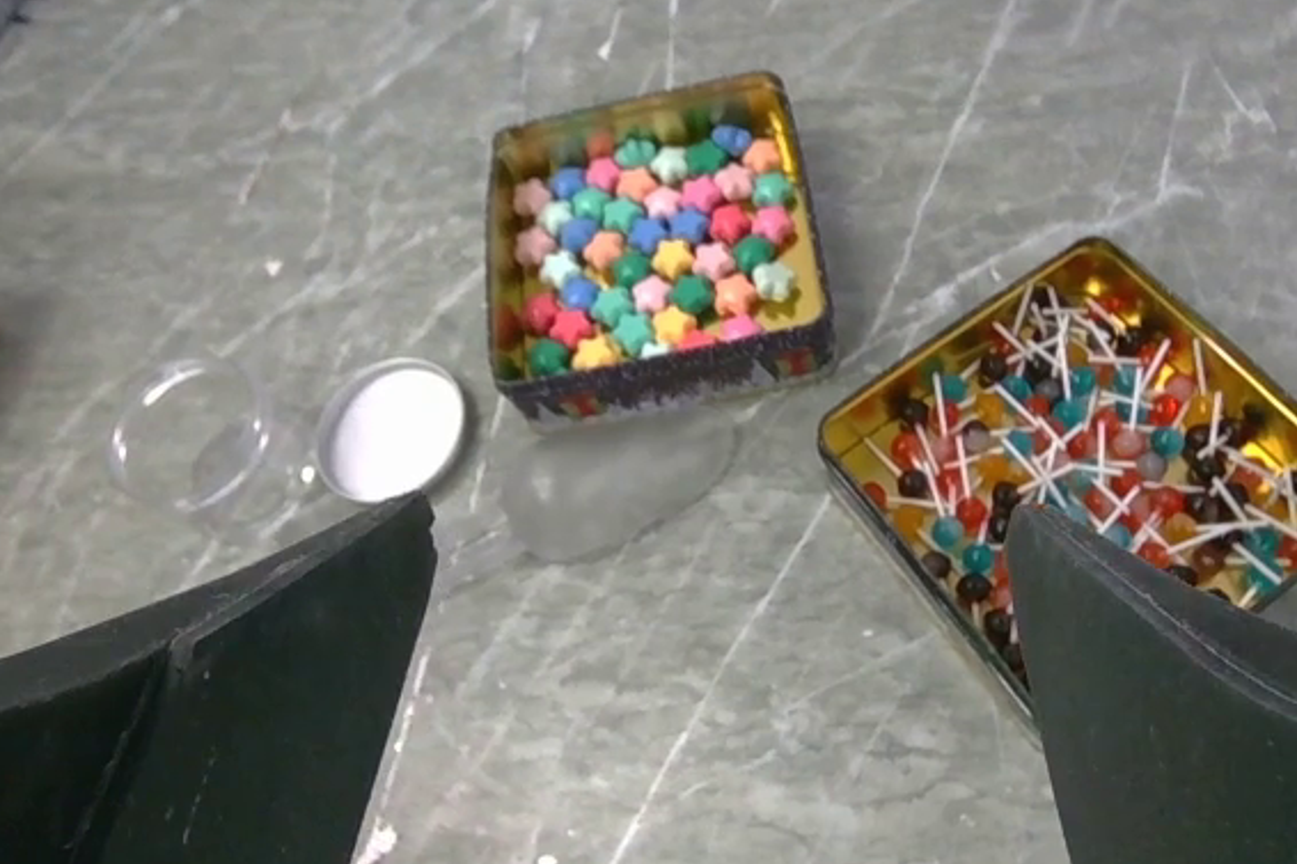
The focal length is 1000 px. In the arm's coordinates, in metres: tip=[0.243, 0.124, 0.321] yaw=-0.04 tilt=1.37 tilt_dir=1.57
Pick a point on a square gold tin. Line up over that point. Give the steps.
Square gold tin: at (663, 381)
Where the gripper would land: (887, 791)
Gap right in the image ≈ -0.097 m
Gap up in the image ≈ 0.190 m
Image right, in the arm's axes = (cos(yaw), sin(yaw)) = (cos(-0.04), sin(-0.04)) = (0.999, -0.040)
Image up, in the arm's axes = (-sin(yaw), cos(yaw)) = (0.040, 0.999)
Move = gap right · image right + gap up · image up = -0.097 · (0.999, -0.040) + 0.190 · (0.040, 0.999) = (-0.089, 0.194) m
New position = tip + move = (0.243, 0.124) + (-0.089, 0.194) = (0.154, 0.318) m
Length of the move = √((-0.089)² + 0.194²) = 0.213 m
Lined up before the move (within 0.02 m)? 0.213 ≥ 0.02, so no
